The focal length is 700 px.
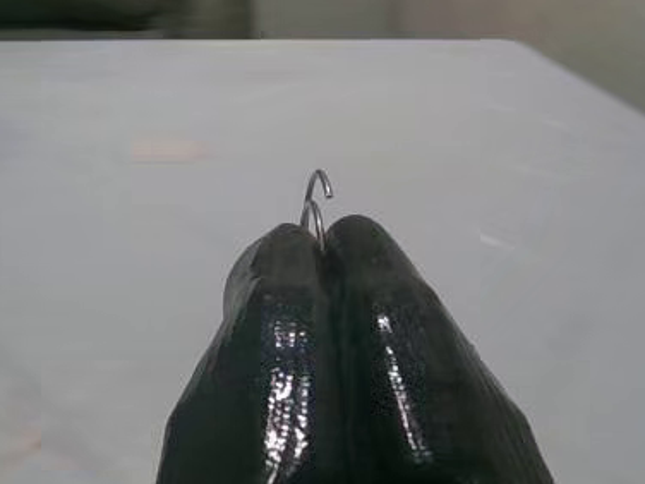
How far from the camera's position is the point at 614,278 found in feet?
1.03

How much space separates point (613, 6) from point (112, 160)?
64.6 cm

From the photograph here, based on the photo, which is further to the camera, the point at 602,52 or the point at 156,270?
the point at 602,52

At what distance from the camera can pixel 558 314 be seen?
11.16 inches

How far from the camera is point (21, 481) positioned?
189 mm

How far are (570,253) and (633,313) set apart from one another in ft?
0.17

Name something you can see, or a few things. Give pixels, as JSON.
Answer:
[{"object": "thin metal hook", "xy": [316, 199]}]

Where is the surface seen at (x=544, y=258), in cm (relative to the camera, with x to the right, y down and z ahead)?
(10.1, 0.7, 32.9)

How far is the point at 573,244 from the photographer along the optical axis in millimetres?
344

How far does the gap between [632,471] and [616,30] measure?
2.376ft

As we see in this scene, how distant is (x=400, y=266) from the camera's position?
0.271 feet

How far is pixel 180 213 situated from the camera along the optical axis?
1.150 ft

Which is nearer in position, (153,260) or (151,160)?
(153,260)

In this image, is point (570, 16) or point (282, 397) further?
point (570, 16)

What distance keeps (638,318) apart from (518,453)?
24.4 centimetres

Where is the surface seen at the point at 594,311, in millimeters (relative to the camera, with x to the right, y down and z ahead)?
(107, 27, 288)

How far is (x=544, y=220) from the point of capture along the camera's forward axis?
0.37 m

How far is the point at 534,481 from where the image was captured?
63mm
